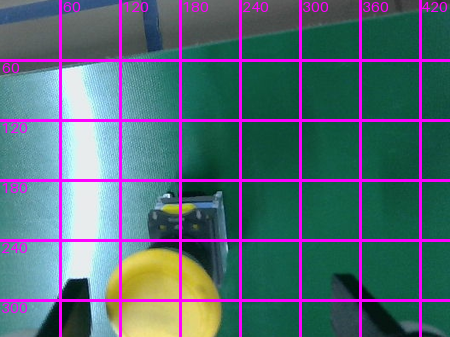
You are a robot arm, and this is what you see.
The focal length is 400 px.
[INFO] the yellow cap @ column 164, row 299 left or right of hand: left
